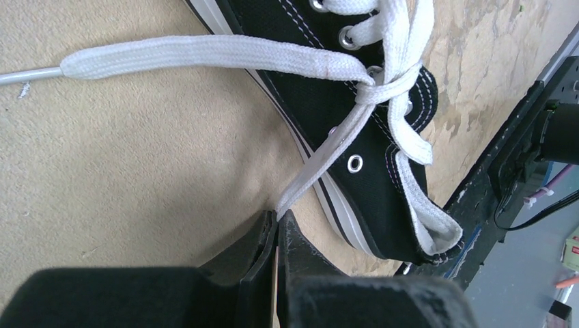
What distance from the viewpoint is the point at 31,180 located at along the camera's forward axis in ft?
0.31

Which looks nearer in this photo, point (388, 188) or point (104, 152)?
point (104, 152)

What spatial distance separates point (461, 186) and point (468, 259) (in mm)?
81

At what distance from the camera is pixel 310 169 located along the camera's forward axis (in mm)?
123

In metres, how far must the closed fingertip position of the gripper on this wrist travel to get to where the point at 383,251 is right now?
0.06

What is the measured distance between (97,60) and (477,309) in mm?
428

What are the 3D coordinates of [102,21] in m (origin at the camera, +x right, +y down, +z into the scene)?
(-0.064, -0.048, 0.096)

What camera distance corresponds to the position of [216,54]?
3.79 inches

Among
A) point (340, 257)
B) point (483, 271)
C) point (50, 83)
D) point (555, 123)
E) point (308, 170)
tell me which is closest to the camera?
point (50, 83)

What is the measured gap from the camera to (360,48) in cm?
11.0

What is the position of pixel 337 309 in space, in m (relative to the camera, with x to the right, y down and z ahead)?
(0.004, 0.015, 0.030)

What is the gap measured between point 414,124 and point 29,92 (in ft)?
0.46

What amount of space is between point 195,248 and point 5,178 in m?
0.07

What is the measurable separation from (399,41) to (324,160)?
5.0 centimetres

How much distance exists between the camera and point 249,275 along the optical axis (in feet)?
0.22

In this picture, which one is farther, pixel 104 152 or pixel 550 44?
pixel 550 44

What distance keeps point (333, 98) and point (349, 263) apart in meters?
0.12

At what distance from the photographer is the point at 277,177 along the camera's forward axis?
150 millimetres

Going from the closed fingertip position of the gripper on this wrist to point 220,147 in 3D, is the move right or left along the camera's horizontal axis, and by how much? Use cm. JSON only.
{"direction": "left", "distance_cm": 2.4}

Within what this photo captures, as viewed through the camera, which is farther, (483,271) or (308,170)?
(483,271)

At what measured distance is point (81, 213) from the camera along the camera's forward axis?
0.344 ft

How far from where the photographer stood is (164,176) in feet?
0.39

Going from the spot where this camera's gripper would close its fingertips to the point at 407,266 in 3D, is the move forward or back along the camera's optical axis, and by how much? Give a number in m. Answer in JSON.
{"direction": "forward", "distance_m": 0.095}

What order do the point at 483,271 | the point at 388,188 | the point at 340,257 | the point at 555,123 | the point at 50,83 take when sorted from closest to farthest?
the point at 50,83
the point at 388,188
the point at 340,257
the point at 555,123
the point at 483,271

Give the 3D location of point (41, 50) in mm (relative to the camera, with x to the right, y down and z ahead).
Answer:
(-78, -36, 89)

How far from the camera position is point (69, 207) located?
0.335ft

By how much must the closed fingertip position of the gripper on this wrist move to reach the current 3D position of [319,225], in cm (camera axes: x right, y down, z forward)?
(2.3, 1.0, 2.7)
